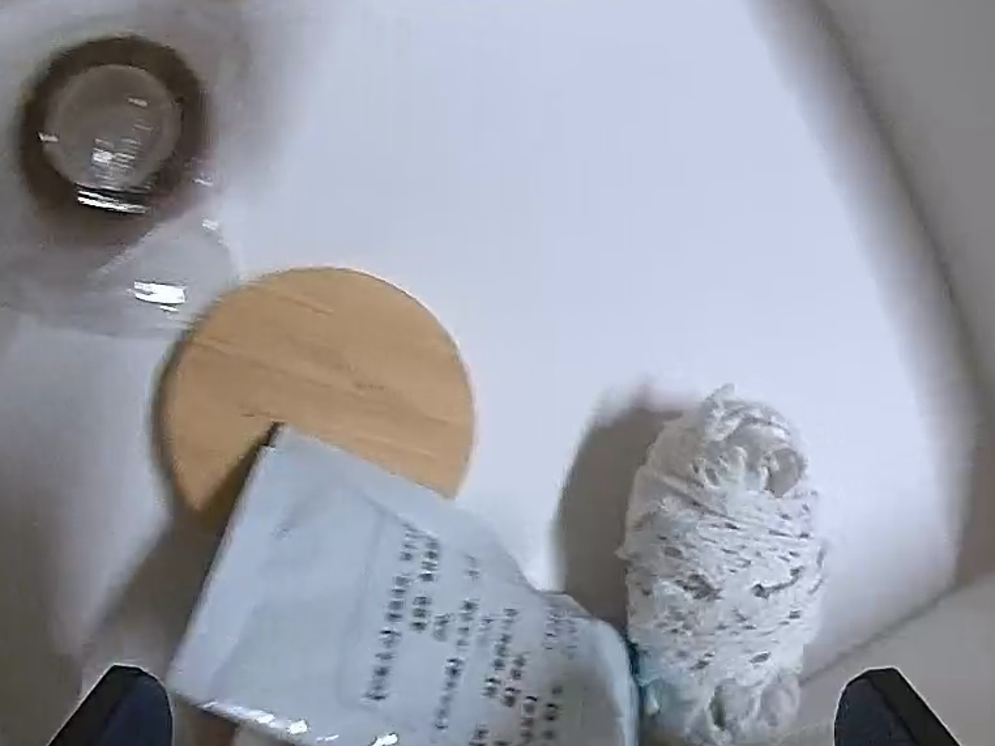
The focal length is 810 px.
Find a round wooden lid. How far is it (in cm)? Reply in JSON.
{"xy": [329, 352], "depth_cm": 16.9}
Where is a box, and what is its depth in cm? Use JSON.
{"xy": [859, 127], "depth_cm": 22.7}
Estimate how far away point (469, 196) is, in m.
0.198
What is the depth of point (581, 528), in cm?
19.5
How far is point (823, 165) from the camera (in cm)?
22.3
